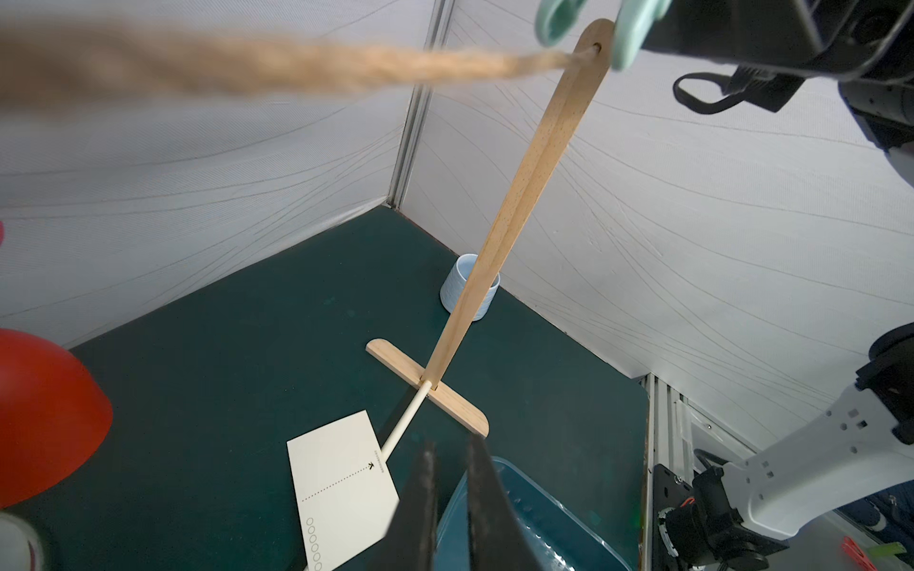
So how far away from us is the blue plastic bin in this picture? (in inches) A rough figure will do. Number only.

16

